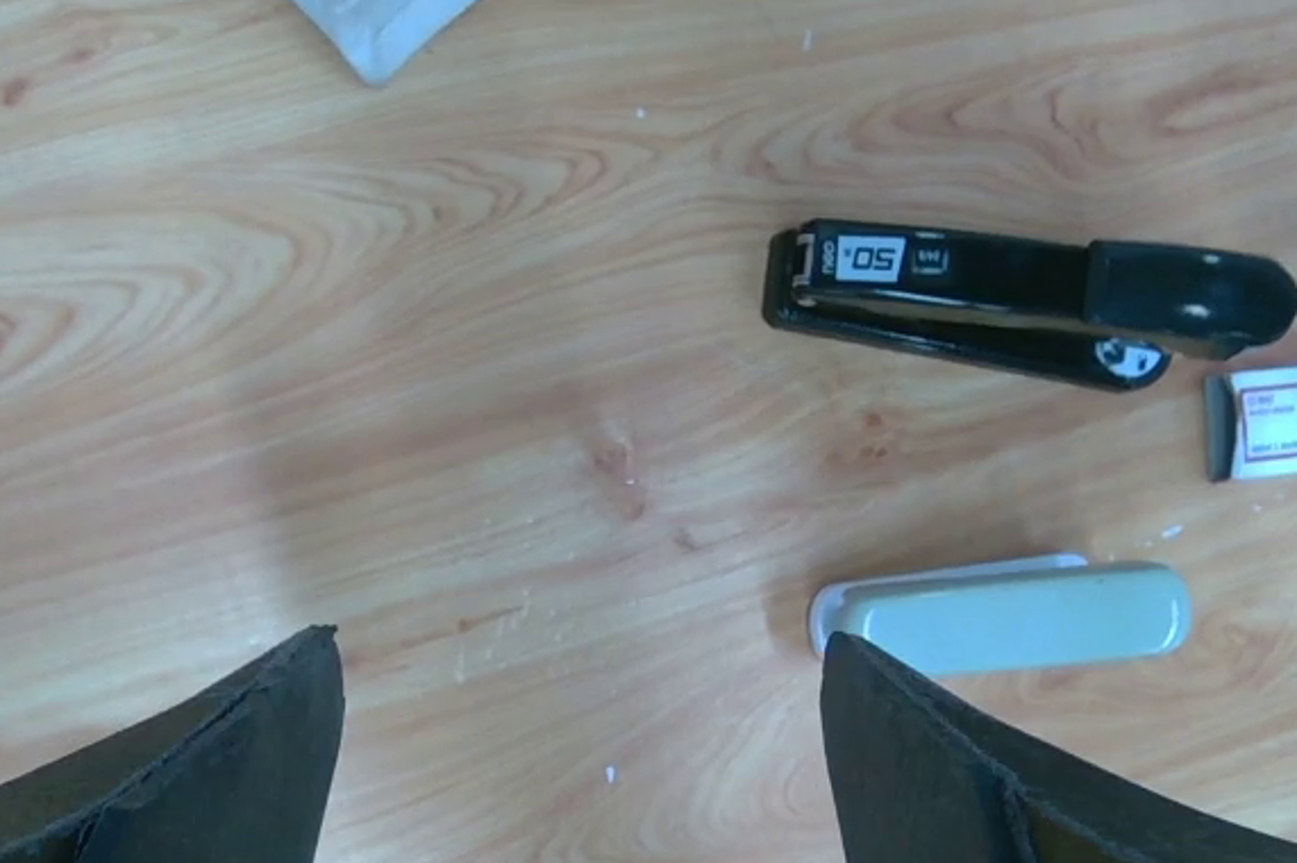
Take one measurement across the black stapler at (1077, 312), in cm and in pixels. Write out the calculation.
True size ≈ 15.3 cm
Endpoints: (765, 290), (1289, 328)
Apparent size = sqrt((1289 - 765)^2 + (328 - 290)^2) = 525 px
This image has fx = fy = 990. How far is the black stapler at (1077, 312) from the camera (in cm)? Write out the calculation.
Depth = focal length * true size / apparent size = 990 * 15.3 / 525 = 28.9 cm
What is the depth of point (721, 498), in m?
0.326
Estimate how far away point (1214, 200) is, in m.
0.360
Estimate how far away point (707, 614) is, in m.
0.326
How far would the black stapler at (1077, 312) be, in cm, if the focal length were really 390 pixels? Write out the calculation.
Depth = focal length * true size / apparent size = 390 * 15.3 / 525 = 11.4 cm
